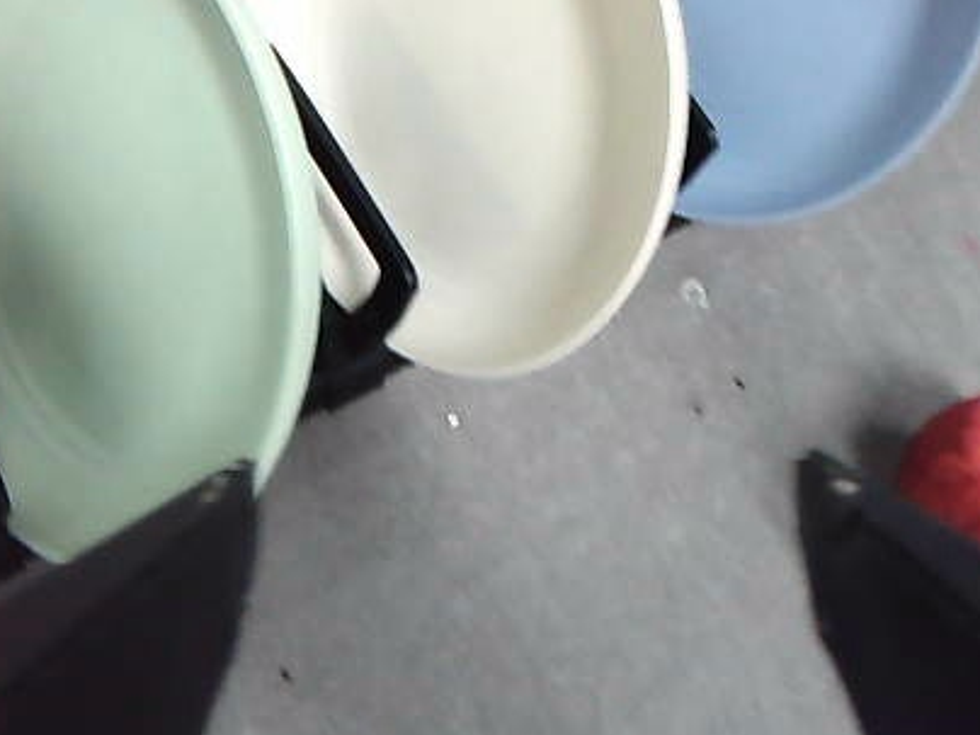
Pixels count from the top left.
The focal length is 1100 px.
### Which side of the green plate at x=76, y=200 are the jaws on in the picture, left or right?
Right

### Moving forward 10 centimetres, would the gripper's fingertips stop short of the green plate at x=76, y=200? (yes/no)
Yes

